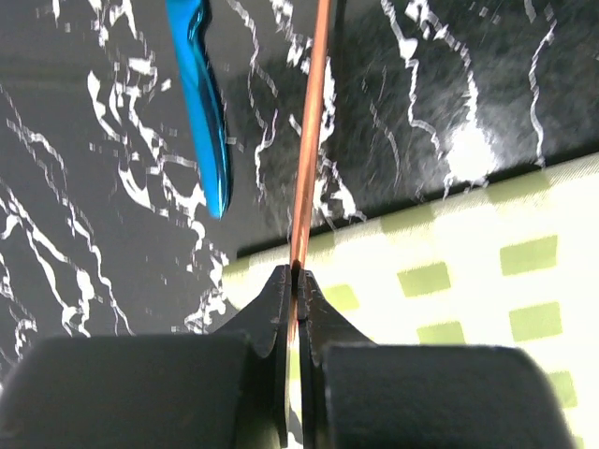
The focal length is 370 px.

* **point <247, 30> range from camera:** 17.8 centimeters
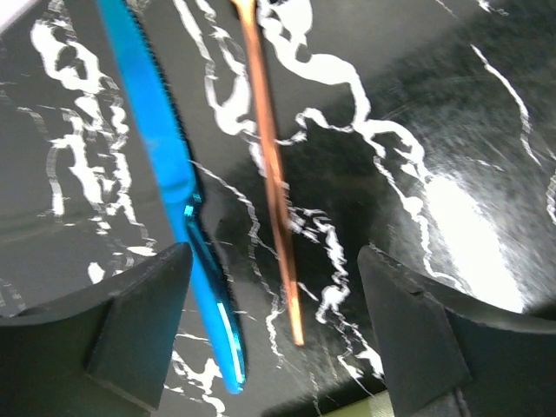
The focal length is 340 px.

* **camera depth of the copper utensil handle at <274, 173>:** 15.8 centimeters
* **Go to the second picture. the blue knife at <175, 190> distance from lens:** 16.7 centimeters
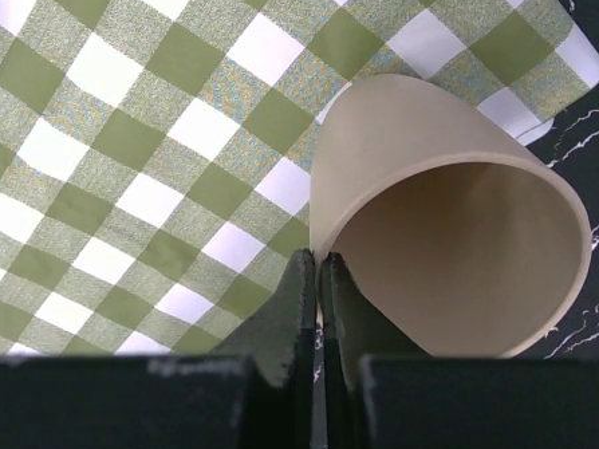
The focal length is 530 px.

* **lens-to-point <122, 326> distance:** 31.4 centimeters
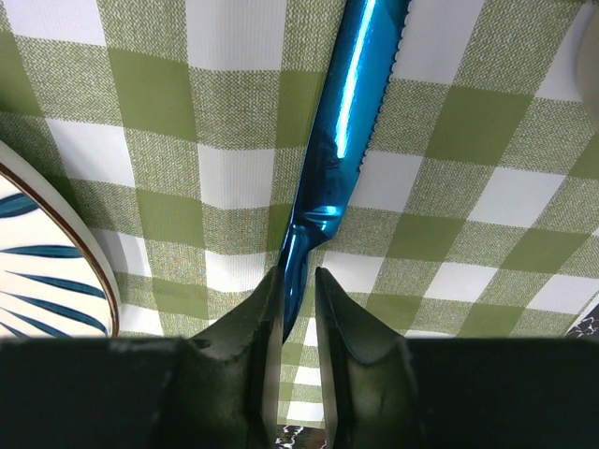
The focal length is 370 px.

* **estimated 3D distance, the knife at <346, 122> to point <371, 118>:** 0.8 centimeters
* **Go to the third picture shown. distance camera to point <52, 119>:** 24.1 centimeters
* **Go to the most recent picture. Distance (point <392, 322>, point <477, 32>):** 13.2 centimeters
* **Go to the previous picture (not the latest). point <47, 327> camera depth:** 31.4 centimeters
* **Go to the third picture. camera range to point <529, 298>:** 16.2 centimeters
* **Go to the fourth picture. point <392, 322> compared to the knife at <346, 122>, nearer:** The knife at <346, 122>
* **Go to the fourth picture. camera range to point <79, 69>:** 10.5 centimeters
